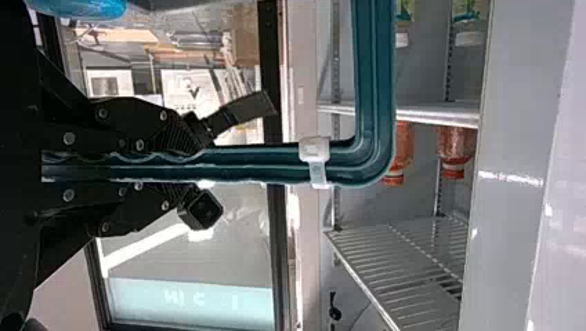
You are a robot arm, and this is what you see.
1. Straight-line distance, pixel 394,288 to the light-blue panel at pixel 127,302? (in cm) A rough figure will do.
around 71 centimeters
2. Find the distance between pixel 442,257 and pixel 166,272. (in cm) A rough figure will do.
around 66 centimeters
3. How much depth separates pixel 528,157 from pixel 335,282? (in cm) A rough figure will do.
around 56 centimeters
4. Would you say the light-blue panel at pixel 127,302 lies more than 33 centimeters from where the camera is?
yes
5. How much distance separates the camera from pixel 166,272? (in cm) A rough figure will do.
around 77 centimeters
6. How far does the camera sit from pixel 442,257? (in cm) A rough figure will do.
around 58 centimeters
7. am i right that pixel 295,133 is further from camera than pixel 394,288
yes
8. What's the straight distance from pixel 335,282 over to pixel 253,233? (in cm) A rough figure will do.
around 22 centimeters
